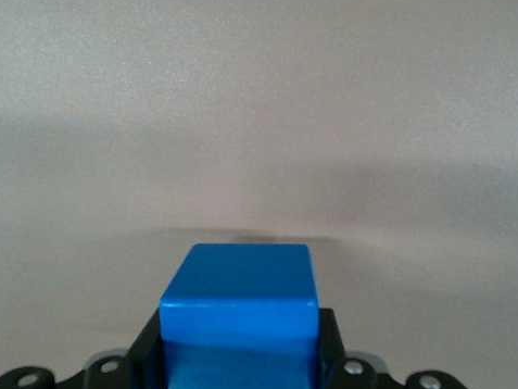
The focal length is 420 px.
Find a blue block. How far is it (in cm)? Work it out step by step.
Pixel: (240, 302)
Edges: (164, 340), (316, 340)
Span in pixels = 316 - 164 = 152 px
True span ≈ 4.7 cm
Distance from the camera = focal length * true span / span in pixels = 420 * 4.7 / 152 = 13.0 cm
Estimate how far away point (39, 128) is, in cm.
20.4
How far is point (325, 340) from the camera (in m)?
0.132
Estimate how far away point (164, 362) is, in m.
0.134
